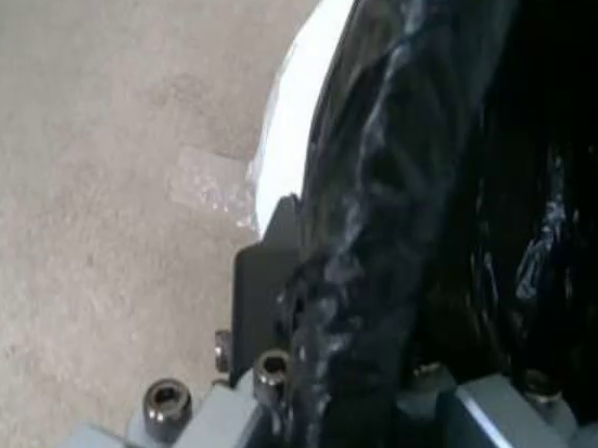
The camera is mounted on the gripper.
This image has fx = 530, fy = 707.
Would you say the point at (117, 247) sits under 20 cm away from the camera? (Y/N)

N

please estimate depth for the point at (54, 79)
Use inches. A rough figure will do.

20

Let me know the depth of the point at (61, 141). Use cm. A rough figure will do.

50

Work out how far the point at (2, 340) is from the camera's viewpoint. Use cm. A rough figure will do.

43

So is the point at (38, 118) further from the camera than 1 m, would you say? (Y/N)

N

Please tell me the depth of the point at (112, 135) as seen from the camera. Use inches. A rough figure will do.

20

